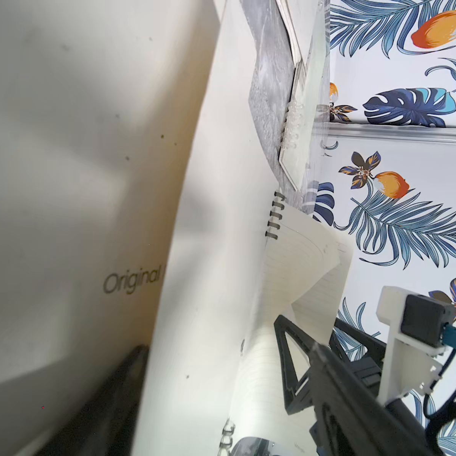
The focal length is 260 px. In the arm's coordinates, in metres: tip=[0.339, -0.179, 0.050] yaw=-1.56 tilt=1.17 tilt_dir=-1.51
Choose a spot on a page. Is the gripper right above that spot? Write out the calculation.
Page: at (260, 421)
Going straight down, the gripper lands at: (160, 330)
Gap right in the image ≈ 0.087 m
Gap up in the image ≈ -0.191 m
Image right, in the arm's axes = (cos(yaw), sin(yaw)) = (cos(-1.56), sin(-1.56)) = (0.011, -1.000)
Image up, in the arm's axes = (-sin(yaw), cos(yaw)) = (1.000, 0.011)
Move = gap right * image right + gap up * image up = 0.087 * (0.011, -1.000) + (-0.191) * (1.000, 0.011) = (-0.190, -0.089) m
Target = tip + move = (0.339, -0.179) + (-0.190, -0.089) = (0.149, -0.268) m
Distance to move = sqrt((-0.190)^2 + (-0.089)^2) = 0.210 m
Lined up (within 0.02 m)? 0.210 >= 0.02, so no
